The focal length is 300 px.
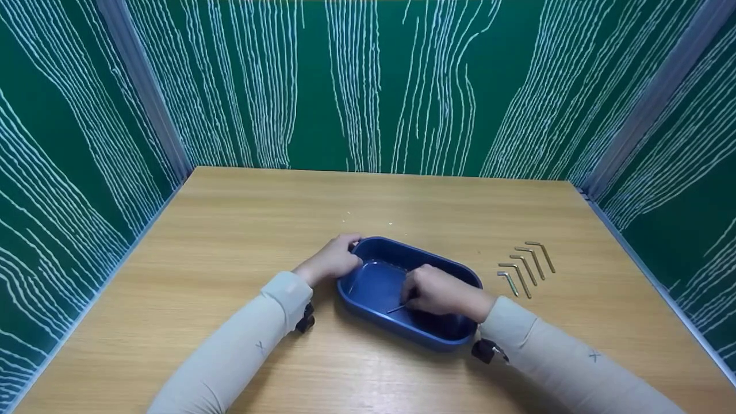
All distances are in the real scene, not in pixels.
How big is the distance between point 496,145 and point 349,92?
0.424 meters

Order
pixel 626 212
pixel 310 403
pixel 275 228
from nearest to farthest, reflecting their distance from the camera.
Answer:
pixel 310 403
pixel 275 228
pixel 626 212

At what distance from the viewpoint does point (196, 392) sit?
0.344 m

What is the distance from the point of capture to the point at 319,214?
0.758 meters

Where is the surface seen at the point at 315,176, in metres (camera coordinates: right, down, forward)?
(-0.109, -0.093, 0.868)

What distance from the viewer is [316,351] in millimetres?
508

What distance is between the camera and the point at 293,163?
894 mm

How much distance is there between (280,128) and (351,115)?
0.199 m

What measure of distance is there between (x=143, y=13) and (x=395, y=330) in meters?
0.834

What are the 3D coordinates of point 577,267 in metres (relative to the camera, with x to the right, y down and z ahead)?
(0.477, 0.123, 0.647)

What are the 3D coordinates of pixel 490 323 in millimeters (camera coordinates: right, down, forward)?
(195, 162, 431)

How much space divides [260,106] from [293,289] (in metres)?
0.520

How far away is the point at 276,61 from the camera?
0.700 metres

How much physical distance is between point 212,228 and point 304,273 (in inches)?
13.28

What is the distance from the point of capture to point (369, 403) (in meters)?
0.455

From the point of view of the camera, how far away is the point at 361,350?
51.1 centimetres

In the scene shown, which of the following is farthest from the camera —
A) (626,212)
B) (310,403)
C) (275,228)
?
(626,212)

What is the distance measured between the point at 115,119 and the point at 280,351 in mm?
617

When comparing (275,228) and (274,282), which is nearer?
(274,282)

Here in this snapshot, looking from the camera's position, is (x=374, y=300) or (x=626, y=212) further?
(x=626, y=212)

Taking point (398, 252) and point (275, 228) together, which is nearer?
point (398, 252)

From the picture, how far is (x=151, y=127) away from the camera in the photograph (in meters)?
0.787

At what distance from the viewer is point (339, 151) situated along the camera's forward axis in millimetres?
859
